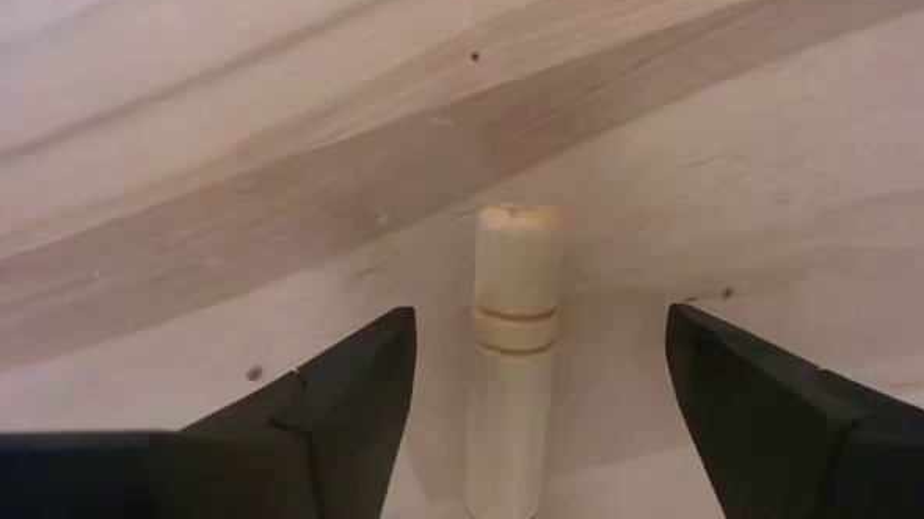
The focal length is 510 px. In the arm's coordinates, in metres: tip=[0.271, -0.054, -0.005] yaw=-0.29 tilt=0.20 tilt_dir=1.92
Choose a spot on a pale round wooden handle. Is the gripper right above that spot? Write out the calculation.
Pale round wooden handle: pixel (513, 353)
Where the gripper would land: (545, 325)
Gap right in the picture ≈ -0.006 m
Gap up in the picture ≈ -0.004 m
Picture right, in the arm's axes = (cos(yaw), sin(yaw)) = (cos(-0.29), sin(-0.29)) = (0.958, -0.286)
Picture up, in the arm's axes = (-sin(yaw), cos(yaw)) = (0.286, 0.958)
Move = gap right · picture right + gap up · picture up = -0.006 · (0.958, -0.286) + (-0.004) · (0.286, 0.958) = (-0.007, -0.002) m
Goal = tip + move = (0.271, -0.054) + (-0.007, -0.002) = (0.264, -0.056) m
Distance to move = √((-0.007)² + (-0.002)²) = 0.007 m
Lined up (within 0.02 m)? 0.007 < 0.02, so yes
